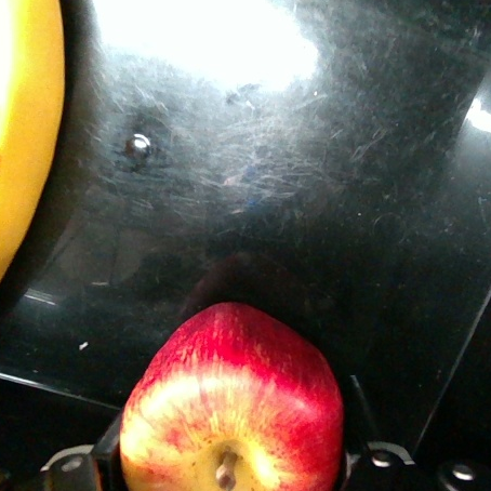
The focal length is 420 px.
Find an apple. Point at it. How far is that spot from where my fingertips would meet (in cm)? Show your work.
Where the fingertips would meet: at (237, 417), depth ≈ 16.4 cm
Apple: at (234, 416), depth ≈ 11.8 cm
Forward = object depth − fingertip depth = 11.8 − 16.4 = -4.6 cm
Right of the fingertips ≈ 0.2 cm
Down from the fingertips ≈ -1.8 cm
Straight-line distance = √(forward² + right² + down²) = √((-4.6)² + 0.2² + (-1.8)²) = 4.9 cm
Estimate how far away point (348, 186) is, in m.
0.161
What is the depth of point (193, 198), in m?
0.161
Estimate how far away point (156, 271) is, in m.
0.168
